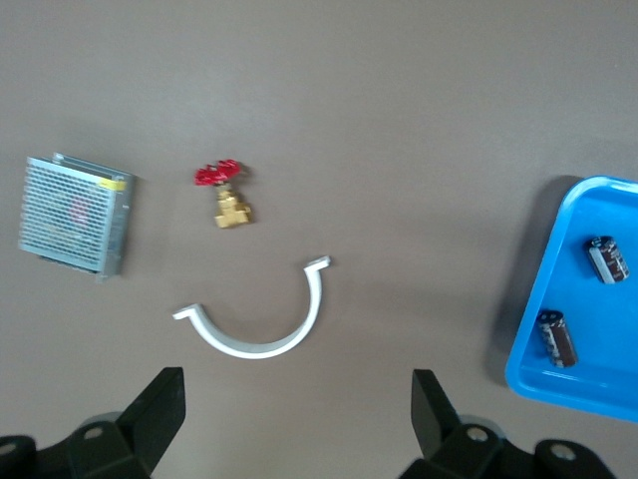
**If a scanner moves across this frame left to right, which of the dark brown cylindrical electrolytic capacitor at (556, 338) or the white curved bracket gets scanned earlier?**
the white curved bracket

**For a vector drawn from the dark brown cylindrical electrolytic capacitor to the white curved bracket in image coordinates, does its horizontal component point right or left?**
left

